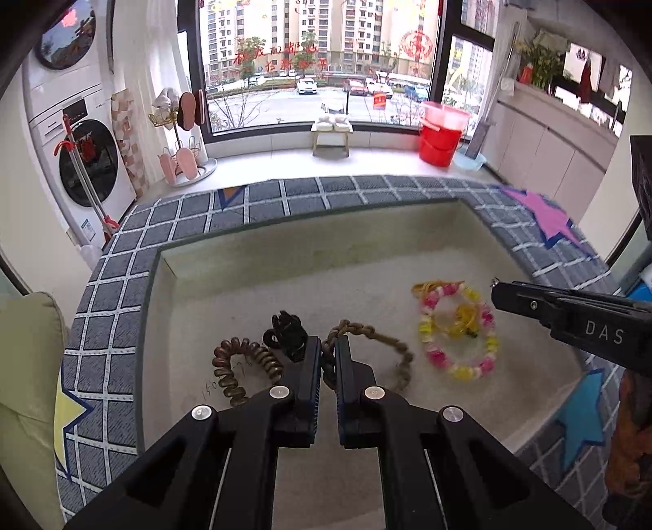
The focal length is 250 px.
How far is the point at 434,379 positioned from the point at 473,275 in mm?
110

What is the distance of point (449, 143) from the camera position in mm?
1437

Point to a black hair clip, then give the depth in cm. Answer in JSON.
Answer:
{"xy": [289, 330], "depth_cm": 13.5}

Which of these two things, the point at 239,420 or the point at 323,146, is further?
the point at 323,146

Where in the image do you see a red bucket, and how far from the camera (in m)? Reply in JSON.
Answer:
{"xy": [442, 135], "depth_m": 1.401}

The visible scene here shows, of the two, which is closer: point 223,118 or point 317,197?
point 317,197

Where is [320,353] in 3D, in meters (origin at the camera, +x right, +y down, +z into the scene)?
(-0.004, 0.032, 0.105)

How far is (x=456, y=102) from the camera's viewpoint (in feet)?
4.80

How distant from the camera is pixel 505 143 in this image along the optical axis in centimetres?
134.1

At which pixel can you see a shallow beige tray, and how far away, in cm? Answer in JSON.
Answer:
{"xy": [310, 261], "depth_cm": 20.1}

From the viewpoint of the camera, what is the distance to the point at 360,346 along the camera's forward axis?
0.16 m

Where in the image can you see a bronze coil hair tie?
(232, 367)

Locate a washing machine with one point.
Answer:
(99,157)

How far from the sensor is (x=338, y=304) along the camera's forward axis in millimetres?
178

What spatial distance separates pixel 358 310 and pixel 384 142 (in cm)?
190.2

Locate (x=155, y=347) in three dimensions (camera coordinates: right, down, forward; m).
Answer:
(-0.114, 0.045, 0.133)

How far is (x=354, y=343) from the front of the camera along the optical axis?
158mm

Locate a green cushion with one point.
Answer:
[25, 387]

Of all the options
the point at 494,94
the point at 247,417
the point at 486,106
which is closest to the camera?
the point at 247,417

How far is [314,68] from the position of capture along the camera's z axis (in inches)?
50.74

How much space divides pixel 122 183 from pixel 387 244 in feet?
5.52

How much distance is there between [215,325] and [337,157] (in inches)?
65.20

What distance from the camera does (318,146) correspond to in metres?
1.60
